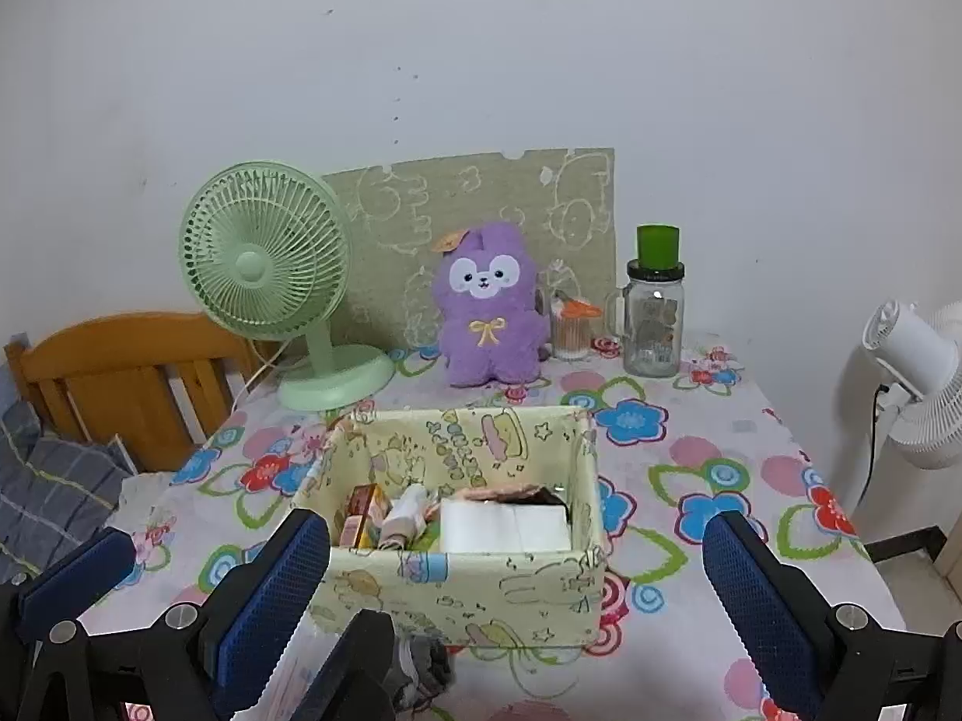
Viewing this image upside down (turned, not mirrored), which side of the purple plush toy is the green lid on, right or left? left
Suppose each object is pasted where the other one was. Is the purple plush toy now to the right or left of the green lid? right
